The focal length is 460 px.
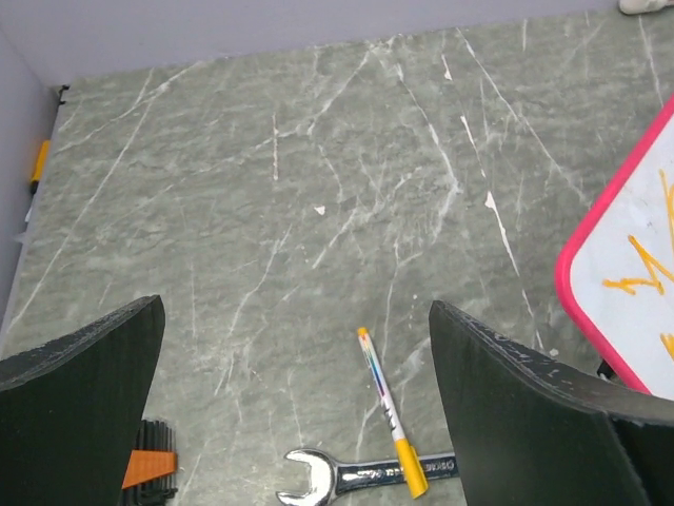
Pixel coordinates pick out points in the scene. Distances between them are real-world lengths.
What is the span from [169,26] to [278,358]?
45.1 cm

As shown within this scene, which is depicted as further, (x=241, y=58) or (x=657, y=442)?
(x=241, y=58)

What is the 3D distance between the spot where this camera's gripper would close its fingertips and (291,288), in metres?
0.30

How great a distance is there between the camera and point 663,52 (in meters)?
0.58

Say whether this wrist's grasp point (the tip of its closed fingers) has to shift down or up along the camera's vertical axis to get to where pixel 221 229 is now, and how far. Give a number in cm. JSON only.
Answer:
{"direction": "up", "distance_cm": 4.4}

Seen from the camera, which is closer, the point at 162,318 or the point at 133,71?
the point at 162,318

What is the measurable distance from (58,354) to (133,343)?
0.100 feet

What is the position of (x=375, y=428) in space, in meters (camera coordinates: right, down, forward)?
(0.032, 0.146, 0.378)

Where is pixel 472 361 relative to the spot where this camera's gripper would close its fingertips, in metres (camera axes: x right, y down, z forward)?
(0.046, 0.007, -0.039)

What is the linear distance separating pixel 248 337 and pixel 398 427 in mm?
156

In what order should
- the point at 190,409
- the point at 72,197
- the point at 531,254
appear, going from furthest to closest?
the point at 72,197 > the point at 531,254 > the point at 190,409

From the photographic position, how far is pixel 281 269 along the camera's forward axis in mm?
454

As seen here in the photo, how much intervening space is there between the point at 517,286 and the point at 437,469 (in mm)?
183

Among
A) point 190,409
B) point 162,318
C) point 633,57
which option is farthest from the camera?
point 633,57

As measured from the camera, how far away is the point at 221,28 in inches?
23.06

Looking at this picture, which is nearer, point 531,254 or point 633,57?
point 531,254

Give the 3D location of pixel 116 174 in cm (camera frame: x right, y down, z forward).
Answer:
(-26.1, -9.3, 52.4)

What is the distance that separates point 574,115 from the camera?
536 millimetres

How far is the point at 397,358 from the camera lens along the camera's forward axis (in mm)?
406

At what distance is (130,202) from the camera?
50.2 cm

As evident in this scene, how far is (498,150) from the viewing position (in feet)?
1.69

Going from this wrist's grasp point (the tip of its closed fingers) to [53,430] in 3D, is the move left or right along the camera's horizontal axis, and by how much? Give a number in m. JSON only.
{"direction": "left", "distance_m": 0.041}

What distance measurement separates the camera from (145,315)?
0.13m

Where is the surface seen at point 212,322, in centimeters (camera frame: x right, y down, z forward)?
(-12.0, 6.6, 42.9)

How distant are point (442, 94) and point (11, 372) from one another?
0.56m

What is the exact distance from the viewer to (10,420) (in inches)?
2.84
